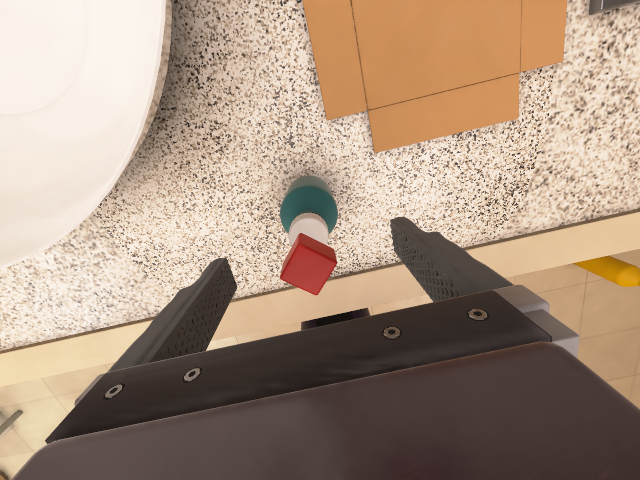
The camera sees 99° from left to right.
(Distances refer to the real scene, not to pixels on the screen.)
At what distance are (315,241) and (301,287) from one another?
1.17 inches

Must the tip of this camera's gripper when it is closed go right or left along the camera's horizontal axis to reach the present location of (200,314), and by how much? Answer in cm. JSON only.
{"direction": "left", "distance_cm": 5.3}

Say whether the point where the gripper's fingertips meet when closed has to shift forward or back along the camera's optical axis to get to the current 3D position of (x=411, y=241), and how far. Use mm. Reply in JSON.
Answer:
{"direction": "back", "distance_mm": 45}

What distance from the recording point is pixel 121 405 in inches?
2.52

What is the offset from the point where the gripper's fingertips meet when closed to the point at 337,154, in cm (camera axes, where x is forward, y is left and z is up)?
(16.3, -2.8, 11.9)

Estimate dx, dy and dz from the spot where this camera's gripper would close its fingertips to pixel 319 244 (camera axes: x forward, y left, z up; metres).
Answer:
(-0.016, -0.006, 0.007)

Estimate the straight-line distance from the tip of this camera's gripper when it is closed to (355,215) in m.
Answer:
0.20

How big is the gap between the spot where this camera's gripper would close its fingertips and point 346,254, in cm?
21.5

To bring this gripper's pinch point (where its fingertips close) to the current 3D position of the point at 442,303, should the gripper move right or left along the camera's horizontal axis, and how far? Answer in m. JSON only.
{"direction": "right", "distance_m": 0.038}

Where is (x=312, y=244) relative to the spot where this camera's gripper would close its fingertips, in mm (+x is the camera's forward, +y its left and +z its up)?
(-23, -2, 7)

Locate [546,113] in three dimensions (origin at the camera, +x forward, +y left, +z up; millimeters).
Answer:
(341, -282, 158)

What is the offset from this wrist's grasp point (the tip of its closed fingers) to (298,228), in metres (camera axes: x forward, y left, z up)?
(0.027, 0.011, 0.019)

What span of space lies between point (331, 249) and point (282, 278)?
36 millimetres

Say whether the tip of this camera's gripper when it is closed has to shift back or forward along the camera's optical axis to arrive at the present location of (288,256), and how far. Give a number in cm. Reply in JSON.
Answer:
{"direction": "back", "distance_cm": 1.9}

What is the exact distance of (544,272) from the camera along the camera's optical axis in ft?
4.68

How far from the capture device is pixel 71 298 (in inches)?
15.92

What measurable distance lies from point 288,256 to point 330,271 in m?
0.03

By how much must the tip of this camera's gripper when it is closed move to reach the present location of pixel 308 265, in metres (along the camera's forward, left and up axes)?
(-0.028, 0.001, -0.005)

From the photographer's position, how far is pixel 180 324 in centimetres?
11.8

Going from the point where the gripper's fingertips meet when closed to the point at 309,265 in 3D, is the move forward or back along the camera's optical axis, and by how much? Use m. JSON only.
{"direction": "back", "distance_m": 0.028}
